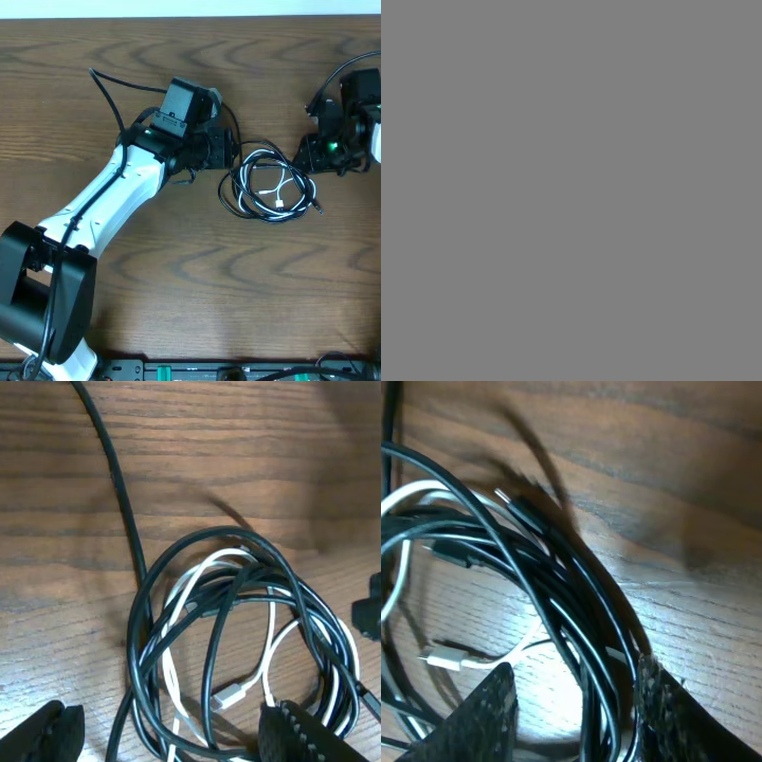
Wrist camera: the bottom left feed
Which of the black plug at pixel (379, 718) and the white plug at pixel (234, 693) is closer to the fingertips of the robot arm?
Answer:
The fingertips lie closer to one of the black plug at pixel (379, 718) and the white plug at pixel (234, 693): the white plug.
